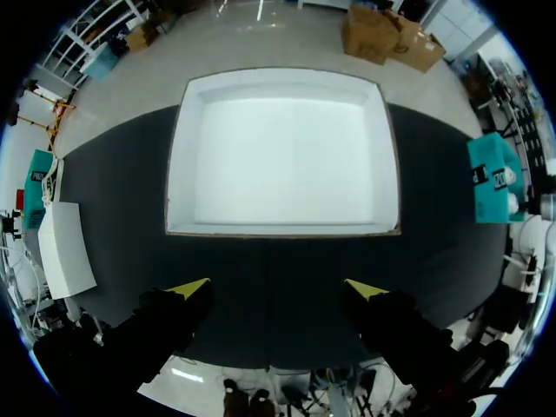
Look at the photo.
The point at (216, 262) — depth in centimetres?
35.1 cm.
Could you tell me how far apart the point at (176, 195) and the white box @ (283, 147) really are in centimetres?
22.1 cm.
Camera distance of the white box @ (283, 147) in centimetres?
34.8 cm.
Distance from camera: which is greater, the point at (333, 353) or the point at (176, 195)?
The point at (333, 353).
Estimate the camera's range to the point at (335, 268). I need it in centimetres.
35.0 cm.
